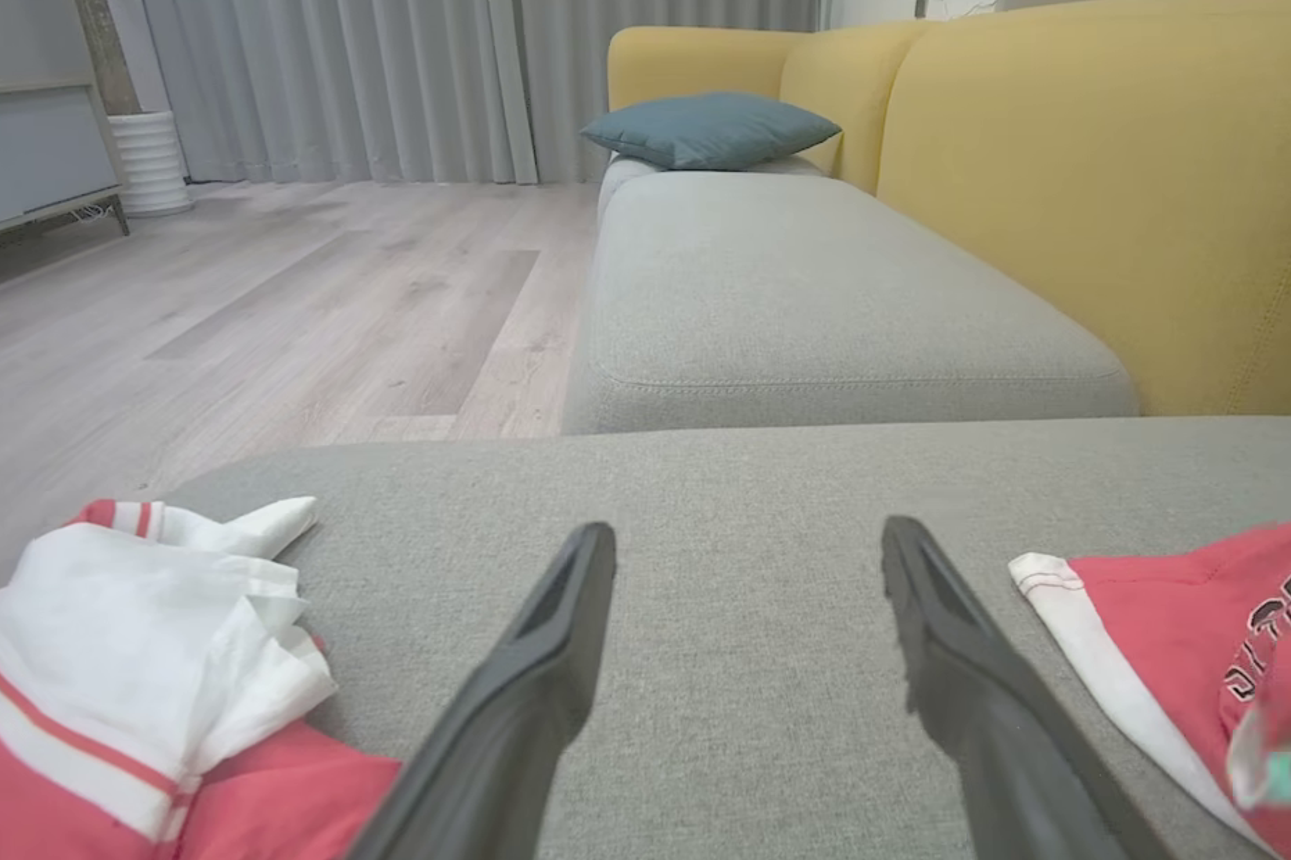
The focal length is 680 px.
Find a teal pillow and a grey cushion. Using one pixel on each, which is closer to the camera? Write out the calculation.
Teal pillow: pixel (723, 131), depth: about 155.6 cm
Grey cushion: pixel (753, 828), depth: about 20.4 cm
Comparison: 20.4 < 155.6
Closer: grey cushion
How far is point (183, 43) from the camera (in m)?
2.916
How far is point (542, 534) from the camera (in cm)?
32.9
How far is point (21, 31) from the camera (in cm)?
216.8
